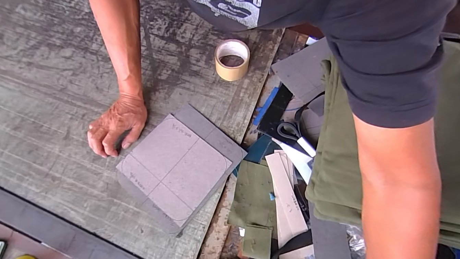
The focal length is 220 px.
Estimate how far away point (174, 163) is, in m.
0.465
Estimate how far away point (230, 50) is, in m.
0.513
